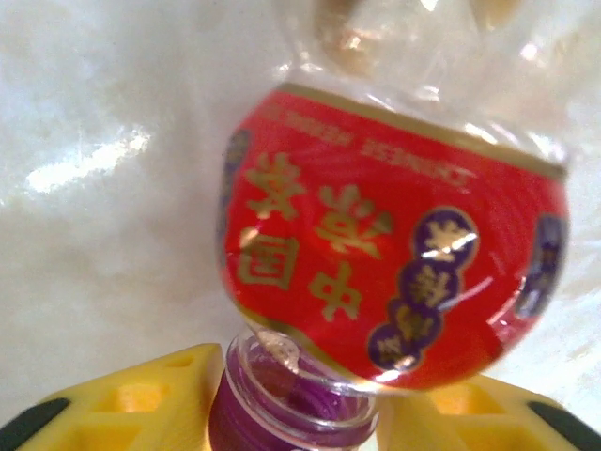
Relative to the camera, the spot at pixel <470, 407> sits at a depth of 0.071 metres.
For the spot at pixel <355, 81> versus the spot at pixel <364, 232>, the deeper object is the spot at pixel <355, 81>.
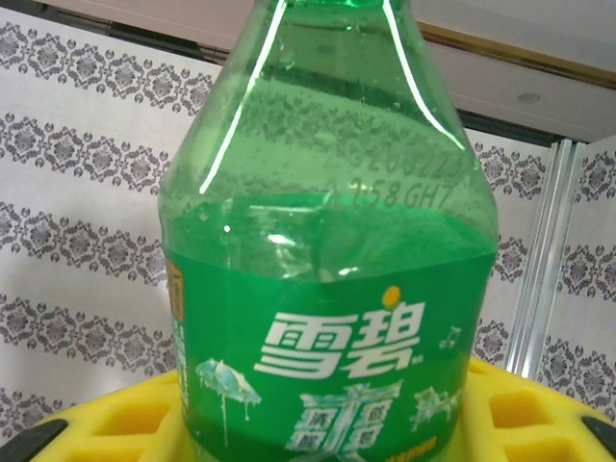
Relative to the camera, the spot at pixel <41, 239> sits at a depth of 0.571 metres.
For the spot at pixel <403, 276> versus the spot at pixel <595, 190>, the deeper object is the spot at pixel <595, 190>.
